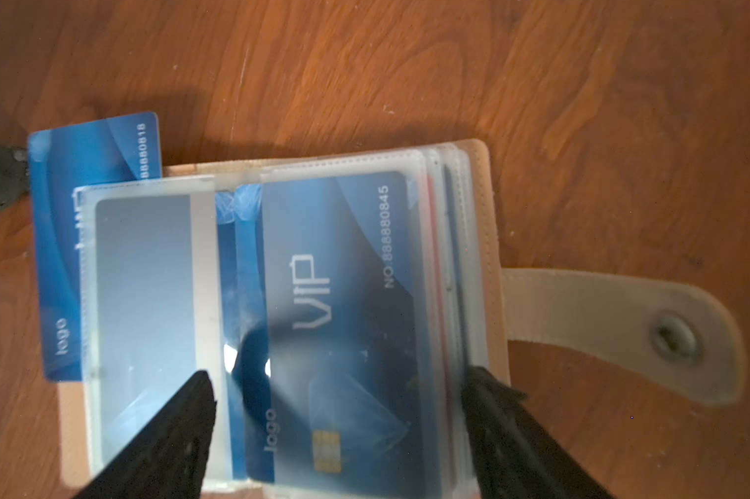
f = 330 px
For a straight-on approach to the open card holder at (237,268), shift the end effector 1.3 inches to the left and 1.0 inches up.
